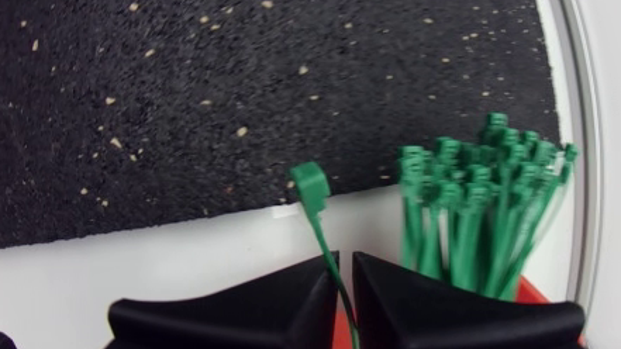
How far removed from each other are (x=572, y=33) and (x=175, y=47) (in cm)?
45.6

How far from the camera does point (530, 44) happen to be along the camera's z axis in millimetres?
251

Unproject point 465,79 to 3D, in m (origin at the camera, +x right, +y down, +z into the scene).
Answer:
(0.114, -0.072, 0.212)

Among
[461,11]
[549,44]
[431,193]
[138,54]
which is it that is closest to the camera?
[431,193]

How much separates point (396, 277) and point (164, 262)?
129 mm

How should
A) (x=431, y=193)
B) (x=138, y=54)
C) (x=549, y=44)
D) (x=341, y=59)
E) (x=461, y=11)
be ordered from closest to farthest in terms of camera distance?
(x=431, y=193)
(x=138, y=54)
(x=341, y=59)
(x=461, y=11)
(x=549, y=44)

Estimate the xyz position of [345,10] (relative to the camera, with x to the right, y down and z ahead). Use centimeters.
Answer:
(1.9, -9.9, 17.4)

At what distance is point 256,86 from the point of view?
6.22 inches

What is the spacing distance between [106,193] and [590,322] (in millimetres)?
608

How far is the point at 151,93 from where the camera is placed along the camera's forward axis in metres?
0.14

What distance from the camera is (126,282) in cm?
14.4

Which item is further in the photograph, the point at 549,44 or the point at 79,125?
the point at 549,44

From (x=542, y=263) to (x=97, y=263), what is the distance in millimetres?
415

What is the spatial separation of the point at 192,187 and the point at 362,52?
0.12 meters

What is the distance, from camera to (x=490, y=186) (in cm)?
11.6

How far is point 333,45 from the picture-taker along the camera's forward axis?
0.17m

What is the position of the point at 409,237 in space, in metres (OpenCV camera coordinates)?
(0.039, 0.025, 0.121)

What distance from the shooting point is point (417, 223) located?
11.8cm

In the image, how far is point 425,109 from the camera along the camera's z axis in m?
0.20

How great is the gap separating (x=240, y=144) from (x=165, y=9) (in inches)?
3.26

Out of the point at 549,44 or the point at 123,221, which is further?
the point at 549,44

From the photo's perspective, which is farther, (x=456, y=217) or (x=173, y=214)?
(x=173, y=214)

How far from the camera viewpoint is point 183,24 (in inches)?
5.57
